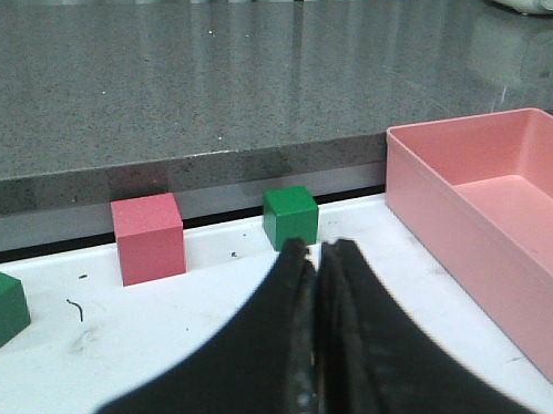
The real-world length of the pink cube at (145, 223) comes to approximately 8.1 centimetres.
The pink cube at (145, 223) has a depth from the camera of 51.9 centimetres.
